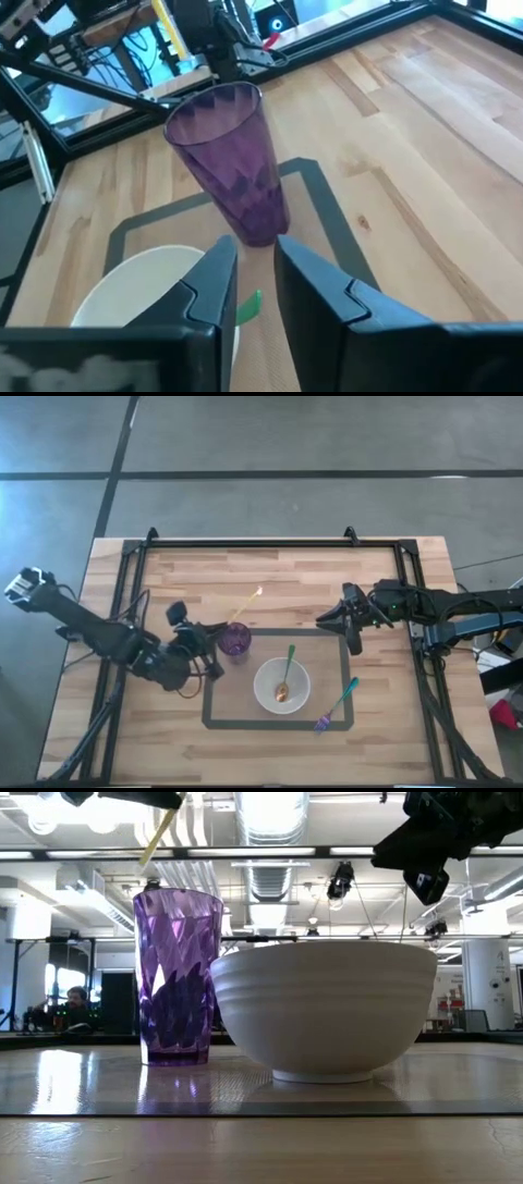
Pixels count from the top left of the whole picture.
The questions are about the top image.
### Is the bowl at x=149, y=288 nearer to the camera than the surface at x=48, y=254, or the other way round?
It's the bowl at x=149, y=288.

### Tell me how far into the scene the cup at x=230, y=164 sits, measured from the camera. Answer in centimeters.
Depth: 29.0 cm.

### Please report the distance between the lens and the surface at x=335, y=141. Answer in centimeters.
47.1 cm from the camera.

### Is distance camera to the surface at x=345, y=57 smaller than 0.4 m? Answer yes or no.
no

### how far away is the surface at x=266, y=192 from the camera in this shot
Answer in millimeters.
Estimated at 334 mm.

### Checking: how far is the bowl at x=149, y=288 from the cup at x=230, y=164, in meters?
approx 0.147 m

